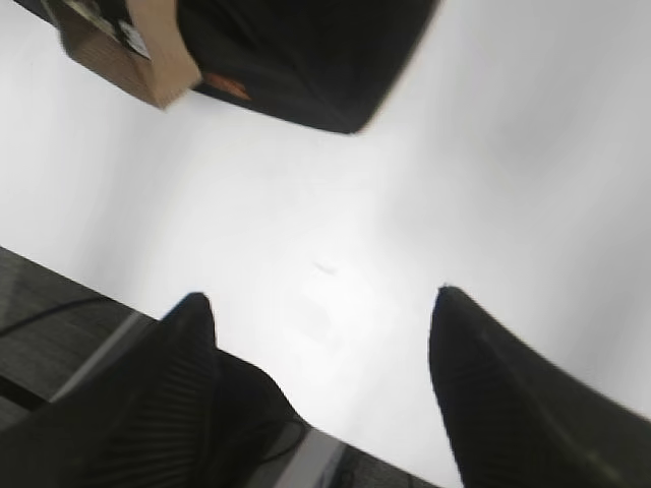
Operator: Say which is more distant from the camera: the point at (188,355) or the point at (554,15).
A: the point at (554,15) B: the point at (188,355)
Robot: A
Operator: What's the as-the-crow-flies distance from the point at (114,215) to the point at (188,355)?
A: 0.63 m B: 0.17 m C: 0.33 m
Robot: C
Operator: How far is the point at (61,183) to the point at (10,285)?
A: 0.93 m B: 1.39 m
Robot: B
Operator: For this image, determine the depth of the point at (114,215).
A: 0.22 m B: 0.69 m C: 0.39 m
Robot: C
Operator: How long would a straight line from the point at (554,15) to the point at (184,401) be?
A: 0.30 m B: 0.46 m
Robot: A
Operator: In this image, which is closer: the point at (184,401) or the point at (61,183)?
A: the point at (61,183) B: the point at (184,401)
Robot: B
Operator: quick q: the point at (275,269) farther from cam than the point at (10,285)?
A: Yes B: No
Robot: B
